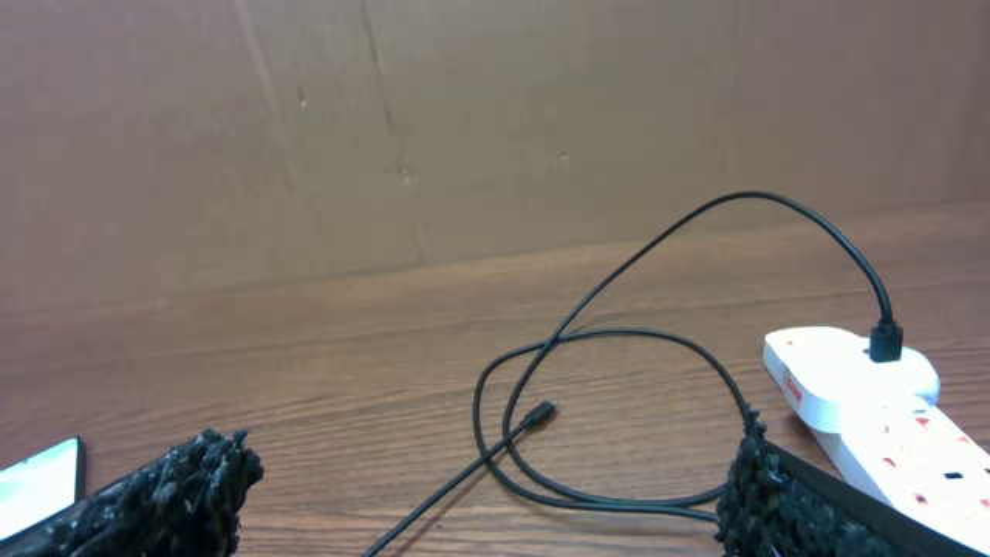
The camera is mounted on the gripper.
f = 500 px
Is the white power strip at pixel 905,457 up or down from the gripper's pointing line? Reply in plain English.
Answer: The gripper should go down.
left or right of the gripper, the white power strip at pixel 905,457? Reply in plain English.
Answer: Confirmed: right.
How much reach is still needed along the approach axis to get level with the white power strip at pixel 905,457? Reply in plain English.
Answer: 0.124m forward.
